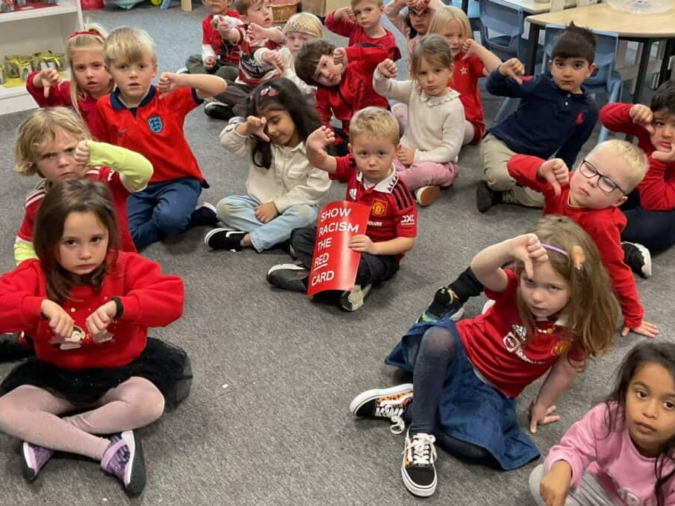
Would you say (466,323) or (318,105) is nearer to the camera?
(466,323)

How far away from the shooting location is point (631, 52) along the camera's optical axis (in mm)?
4851

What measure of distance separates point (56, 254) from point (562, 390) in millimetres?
1326

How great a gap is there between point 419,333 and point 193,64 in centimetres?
291

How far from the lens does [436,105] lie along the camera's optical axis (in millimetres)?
3209

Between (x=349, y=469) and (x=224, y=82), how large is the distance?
1.55 meters

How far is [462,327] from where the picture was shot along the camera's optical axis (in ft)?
6.65

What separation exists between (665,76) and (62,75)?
3.20m

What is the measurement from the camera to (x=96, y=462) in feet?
6.42

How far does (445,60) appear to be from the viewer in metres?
3.11

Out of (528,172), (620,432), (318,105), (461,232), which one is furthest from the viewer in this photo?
(318,105)

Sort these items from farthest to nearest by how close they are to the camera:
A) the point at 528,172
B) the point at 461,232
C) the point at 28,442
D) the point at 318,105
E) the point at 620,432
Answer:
the point at 318,105, the point at 461,232, the point at 528,172, the point at 28,442, the point at 620,432

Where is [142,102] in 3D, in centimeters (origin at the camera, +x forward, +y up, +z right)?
(280, 55, -71)

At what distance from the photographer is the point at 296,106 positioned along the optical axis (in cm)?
276

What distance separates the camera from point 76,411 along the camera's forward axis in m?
2.04

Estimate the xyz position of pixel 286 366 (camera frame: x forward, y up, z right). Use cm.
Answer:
(228, -34, -15)

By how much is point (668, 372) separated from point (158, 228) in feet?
6.50

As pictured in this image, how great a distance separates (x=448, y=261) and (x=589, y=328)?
1.01m

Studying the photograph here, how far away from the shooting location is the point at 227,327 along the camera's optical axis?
2.45 meters

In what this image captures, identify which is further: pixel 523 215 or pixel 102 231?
pixel 523 215

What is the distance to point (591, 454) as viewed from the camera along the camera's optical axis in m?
1.63

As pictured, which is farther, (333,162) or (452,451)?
(333,162)

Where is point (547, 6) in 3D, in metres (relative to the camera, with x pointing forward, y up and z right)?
(3.99, 1.29, 1.10)
